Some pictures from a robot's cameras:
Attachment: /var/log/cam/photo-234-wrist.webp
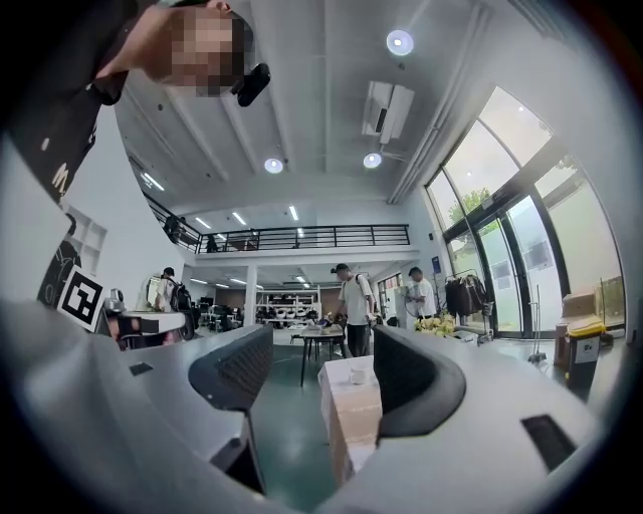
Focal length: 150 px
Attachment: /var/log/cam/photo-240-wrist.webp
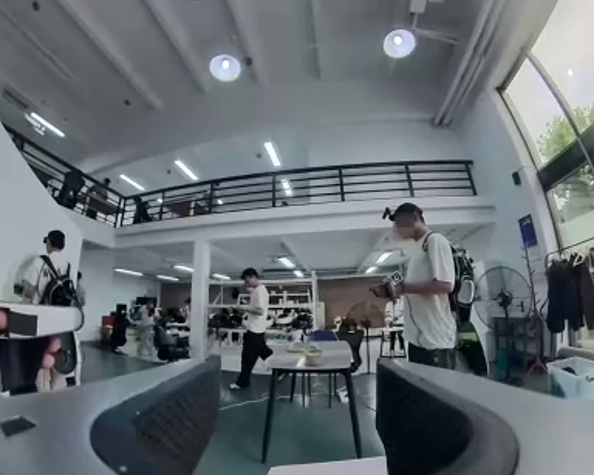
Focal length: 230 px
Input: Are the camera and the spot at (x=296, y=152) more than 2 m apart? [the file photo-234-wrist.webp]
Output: Yes.
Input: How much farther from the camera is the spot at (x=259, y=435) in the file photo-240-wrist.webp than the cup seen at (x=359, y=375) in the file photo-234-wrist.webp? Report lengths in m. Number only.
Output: 1.01
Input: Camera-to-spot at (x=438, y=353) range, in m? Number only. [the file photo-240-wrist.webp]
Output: 1.16
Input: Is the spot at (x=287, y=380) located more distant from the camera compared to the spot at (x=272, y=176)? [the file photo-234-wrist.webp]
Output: No.
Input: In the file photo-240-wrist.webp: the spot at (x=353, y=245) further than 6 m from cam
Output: No.
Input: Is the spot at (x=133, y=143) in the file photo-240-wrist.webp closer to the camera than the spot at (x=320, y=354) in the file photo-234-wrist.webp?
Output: No.
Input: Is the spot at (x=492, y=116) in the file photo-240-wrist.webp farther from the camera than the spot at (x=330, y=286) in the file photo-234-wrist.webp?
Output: No.
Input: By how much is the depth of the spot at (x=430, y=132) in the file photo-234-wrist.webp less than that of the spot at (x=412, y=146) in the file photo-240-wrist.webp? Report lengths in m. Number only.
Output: 1.69
